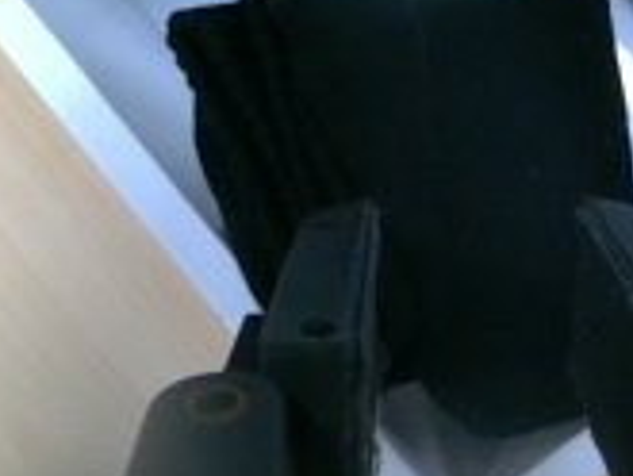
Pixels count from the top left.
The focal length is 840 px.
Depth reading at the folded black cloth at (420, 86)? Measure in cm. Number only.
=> 14.7
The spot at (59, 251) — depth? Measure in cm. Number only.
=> 25.2
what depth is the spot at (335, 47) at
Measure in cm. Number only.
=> 14.2
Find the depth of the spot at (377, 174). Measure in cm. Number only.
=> 14.1
